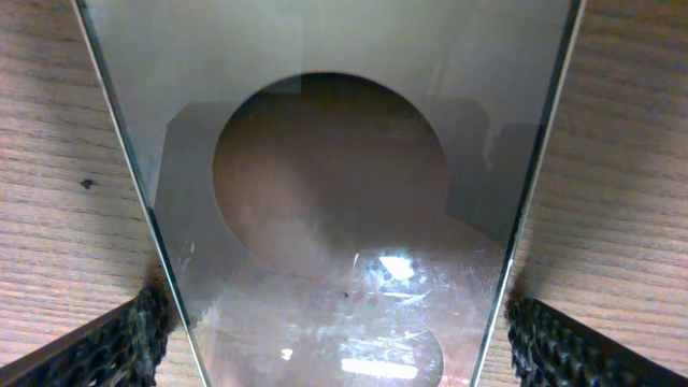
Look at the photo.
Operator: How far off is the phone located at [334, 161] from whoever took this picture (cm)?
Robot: 7.5 cm
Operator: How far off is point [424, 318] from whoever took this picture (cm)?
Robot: 9.7 cm
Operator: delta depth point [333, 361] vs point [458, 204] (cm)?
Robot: 2.5 cm
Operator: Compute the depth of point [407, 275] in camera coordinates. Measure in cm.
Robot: 9.0 cm
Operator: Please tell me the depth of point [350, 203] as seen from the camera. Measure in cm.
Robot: 8.0 cm
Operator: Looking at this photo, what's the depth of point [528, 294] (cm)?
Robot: 9.4 cm
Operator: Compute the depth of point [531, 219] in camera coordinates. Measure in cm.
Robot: 8.2 cm
